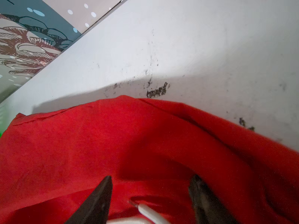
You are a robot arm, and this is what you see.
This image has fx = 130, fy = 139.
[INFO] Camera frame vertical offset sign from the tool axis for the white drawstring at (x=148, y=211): down
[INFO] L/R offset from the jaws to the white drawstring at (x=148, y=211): left: 2 mm
